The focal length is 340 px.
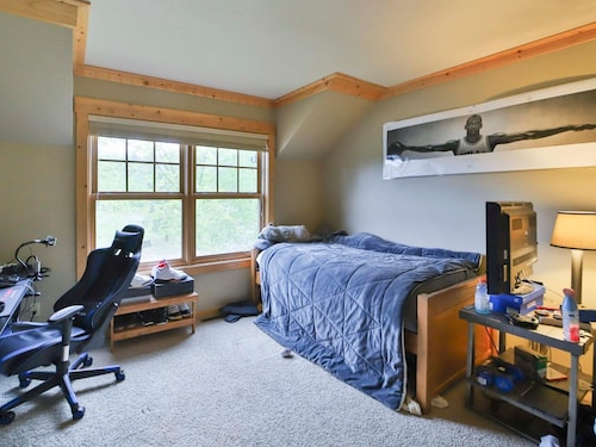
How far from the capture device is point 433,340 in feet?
6.96

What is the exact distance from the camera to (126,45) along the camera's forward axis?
7.82ft

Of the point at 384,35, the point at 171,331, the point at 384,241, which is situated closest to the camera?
the point at 384,35

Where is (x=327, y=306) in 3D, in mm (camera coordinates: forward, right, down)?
(2622, 214, 631)

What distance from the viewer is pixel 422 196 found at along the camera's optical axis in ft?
11.0

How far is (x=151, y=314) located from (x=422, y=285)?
7.33 feet

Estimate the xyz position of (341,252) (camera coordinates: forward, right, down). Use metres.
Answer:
(3.26, 0.40, 0.27)

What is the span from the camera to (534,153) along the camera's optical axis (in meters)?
2.64

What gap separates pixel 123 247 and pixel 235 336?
129 centimetres

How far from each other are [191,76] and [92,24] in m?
1.01

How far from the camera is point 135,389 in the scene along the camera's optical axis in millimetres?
2139

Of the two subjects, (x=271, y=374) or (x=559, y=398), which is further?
(x=271, y=374)

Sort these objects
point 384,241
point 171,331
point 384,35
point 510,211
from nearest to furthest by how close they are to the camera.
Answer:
point 510,211, point 384,35, point 171,331, point 384,241

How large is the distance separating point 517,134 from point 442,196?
28.7 inches

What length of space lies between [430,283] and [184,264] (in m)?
2.30

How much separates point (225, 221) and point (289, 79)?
1591 millimetres

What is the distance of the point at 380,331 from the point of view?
7.27 ft

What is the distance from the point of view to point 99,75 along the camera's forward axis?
279 cm

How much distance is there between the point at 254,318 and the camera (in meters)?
3.46

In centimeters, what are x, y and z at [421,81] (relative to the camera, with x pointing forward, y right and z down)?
(325, 112, -130)

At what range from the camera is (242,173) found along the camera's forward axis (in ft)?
12.6

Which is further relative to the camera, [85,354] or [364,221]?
[364,221]
